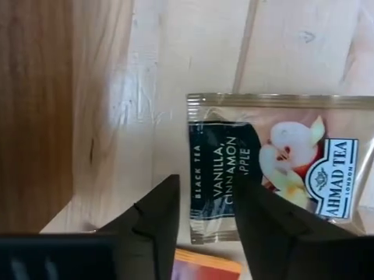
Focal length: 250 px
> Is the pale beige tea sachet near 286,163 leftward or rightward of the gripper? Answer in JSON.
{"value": "right"}
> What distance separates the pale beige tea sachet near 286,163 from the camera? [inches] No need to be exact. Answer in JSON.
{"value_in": 4}
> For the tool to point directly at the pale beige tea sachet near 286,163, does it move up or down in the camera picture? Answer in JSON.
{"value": "up"}
